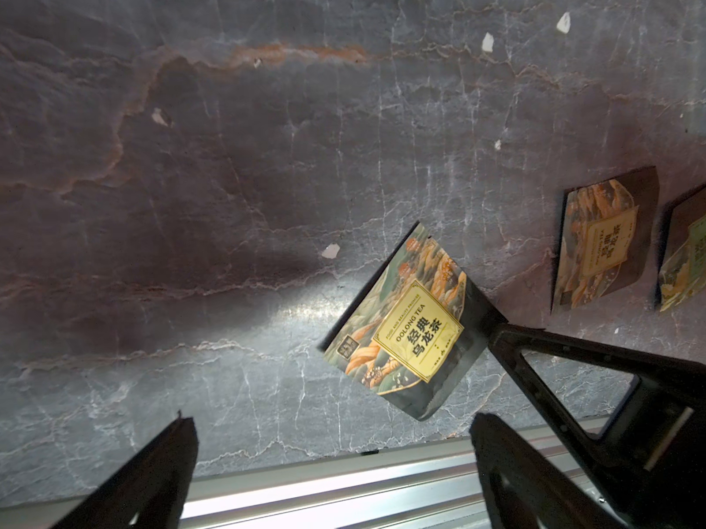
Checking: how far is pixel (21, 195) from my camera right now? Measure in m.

Approximately 0.090 m

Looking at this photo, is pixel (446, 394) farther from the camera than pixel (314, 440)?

Yes

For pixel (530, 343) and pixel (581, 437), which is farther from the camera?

Pixel (530, 343)

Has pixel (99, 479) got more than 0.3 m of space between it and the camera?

No

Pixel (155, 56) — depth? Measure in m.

Approximately 0.095 m

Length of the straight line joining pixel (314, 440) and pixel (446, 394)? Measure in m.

Approximately 0.086 m

